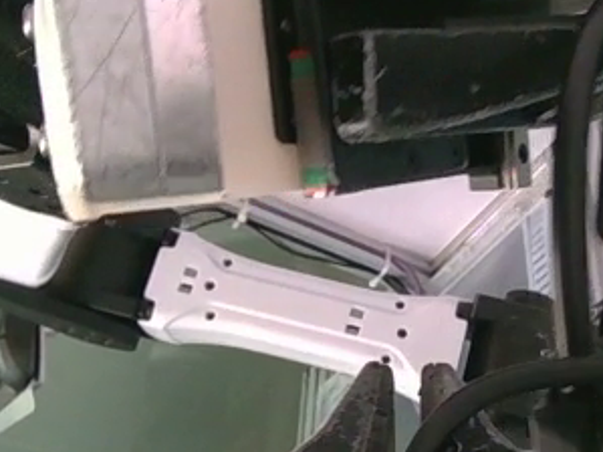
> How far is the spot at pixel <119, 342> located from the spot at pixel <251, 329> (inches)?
Approximately 3.0 inches
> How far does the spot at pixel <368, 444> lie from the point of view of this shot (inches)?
Approximately 3.9 inches
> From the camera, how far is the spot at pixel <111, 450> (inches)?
Approximately 69.1 inches
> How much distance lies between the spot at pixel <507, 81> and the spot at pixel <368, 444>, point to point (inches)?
Approximately 4.3 inches
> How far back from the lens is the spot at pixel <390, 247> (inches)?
Approximately 36.6 inches
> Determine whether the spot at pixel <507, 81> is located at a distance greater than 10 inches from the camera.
No
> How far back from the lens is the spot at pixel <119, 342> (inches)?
Approximately 20.3 inches
